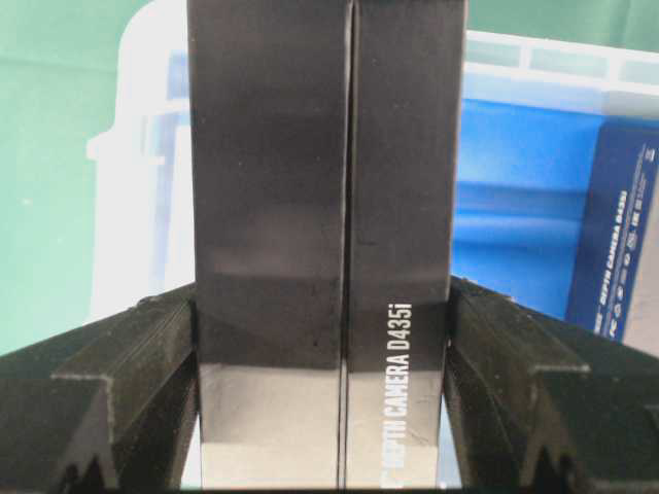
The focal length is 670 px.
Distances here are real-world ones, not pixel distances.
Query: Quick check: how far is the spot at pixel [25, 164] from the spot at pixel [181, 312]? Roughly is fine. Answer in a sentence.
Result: I get 350 millimeters.
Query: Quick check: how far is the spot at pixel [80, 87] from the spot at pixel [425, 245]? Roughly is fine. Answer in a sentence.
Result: I get 340 millimeters.
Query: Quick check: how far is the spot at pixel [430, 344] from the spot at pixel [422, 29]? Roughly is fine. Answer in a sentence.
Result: I get 61 millimeters.
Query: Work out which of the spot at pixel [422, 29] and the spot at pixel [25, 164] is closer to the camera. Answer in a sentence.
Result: I'd say the spot at pixel [422, 29].
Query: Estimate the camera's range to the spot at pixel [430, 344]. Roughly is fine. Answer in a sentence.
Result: It's about 136 millimeters away.
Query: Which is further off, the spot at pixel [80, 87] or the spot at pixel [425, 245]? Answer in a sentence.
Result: I think the spot at pixel [80, 87].
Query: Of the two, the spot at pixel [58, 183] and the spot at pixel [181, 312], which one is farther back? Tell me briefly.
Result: The spot at pixel [58, 183].
